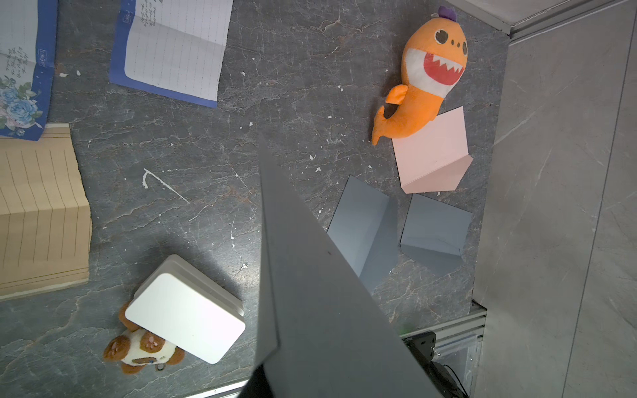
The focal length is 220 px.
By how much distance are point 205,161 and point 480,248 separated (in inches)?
31.17

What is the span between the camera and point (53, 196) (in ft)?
0.88

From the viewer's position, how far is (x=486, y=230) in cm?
67.8

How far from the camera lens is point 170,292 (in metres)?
0.28

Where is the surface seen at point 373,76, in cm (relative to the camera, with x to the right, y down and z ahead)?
(10.5, -20.2, 42.2)

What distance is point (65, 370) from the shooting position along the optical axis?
0.29 meters

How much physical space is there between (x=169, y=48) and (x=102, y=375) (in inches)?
16.98

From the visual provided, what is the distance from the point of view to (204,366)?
14.32 inches

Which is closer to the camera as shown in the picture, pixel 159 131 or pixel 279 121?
pixel 159 131

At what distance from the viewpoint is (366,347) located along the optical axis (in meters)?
0.07

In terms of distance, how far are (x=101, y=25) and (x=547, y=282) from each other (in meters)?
0.96

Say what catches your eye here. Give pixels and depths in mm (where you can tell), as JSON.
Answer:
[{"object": "white box", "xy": [186, 317], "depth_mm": 293}, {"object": "tan lined sheet", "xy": [37, 213]}, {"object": "small plush dog", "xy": [138, 347], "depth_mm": 285}, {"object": "orange shark plush", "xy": [424, 79], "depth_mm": 387}, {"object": "pink envelope", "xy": [430, 152], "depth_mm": 500}]

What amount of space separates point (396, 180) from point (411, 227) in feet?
0.38

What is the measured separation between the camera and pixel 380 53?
0.42 meters

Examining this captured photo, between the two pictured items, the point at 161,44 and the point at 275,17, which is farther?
the point at 275,17

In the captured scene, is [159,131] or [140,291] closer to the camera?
[140,291]

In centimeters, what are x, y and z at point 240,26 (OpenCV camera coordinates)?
(-11.4, -22.6, 32.7)

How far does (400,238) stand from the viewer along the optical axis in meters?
0.50
